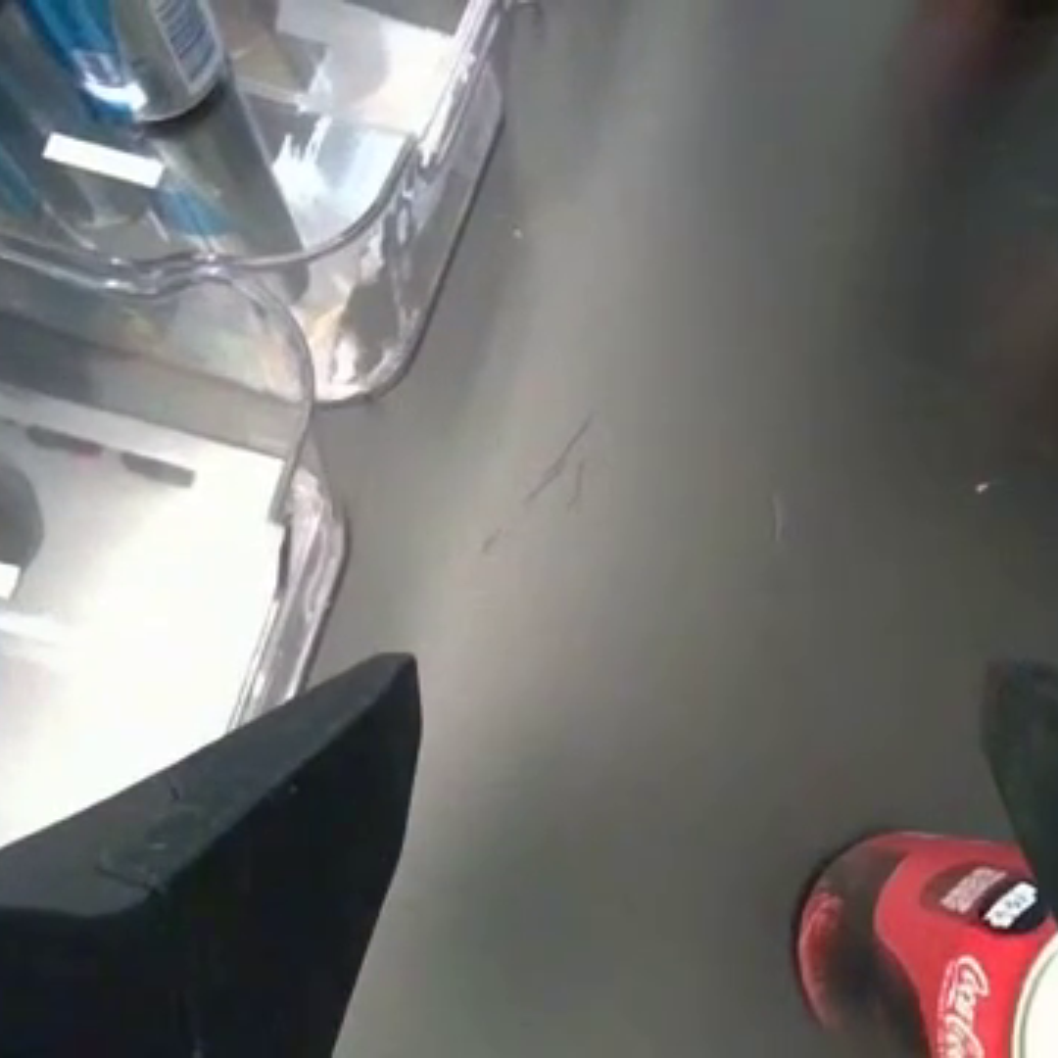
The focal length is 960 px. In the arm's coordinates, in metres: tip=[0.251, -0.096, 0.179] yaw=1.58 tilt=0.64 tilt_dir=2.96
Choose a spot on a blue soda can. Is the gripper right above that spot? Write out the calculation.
Blue soda can: pixel (139, 45)
Spot straight below the gripper: (575, 771)
Gap right in the picture ≈ -0.138 m
Gap up in the picture ≈ 0.212 m
Picture right, in the arm's axes = (cos(yaw), sin(yaw)) = (cos(1.58), sin(1.58)) = (-0.009, 1.000)
Picture up, in the arm's axes = (-sin(yaw), cos(yaw)) = (-1.000, -0.009)
Move = gap right * picture right + gap up * picture up = -0.138 * (-0.009, 1.000) + 0.212 * (-1.000, -0.009) = (-0.211, -0.140) m
Target = tip + move = (0.251, -0.096) + (-0.211, -0.140) = (0.040, -0.236) m
Distance to move = sqrt((-0.211)^2 + (-0.140)^2) = 0.253 m
Lined up (within 0.02 m)? 0.253 >= 0.02, so no
